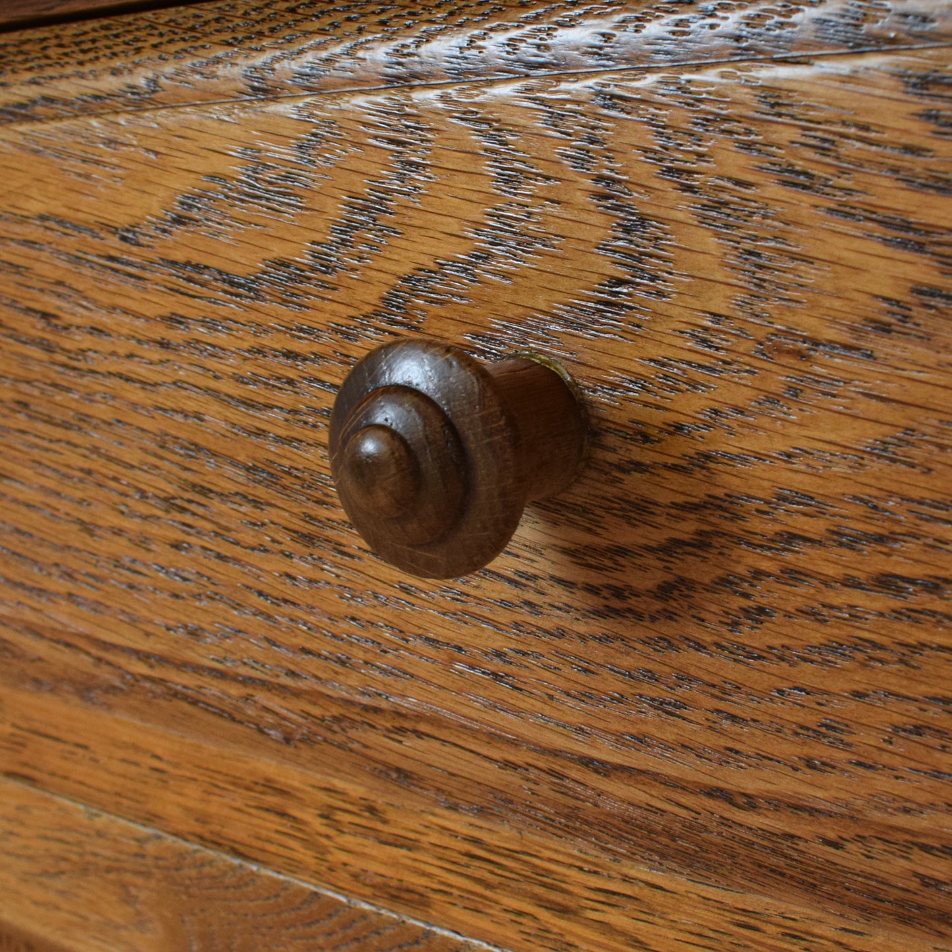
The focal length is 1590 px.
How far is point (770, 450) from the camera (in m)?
0.202
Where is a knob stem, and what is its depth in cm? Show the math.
Position in the image: (541, 421)
Opposite edges: (524, 357), (560, 490)
Apparent span = √((560 − 524)² + (490 − 357)²) = 138 px
Actual span ≈ 1.8 cm
Distance = focal length × actual span / apparent span = 1590 × 1.8 / 138 = 20.7 cm
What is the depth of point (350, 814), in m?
0.267
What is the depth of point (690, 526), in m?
0.211
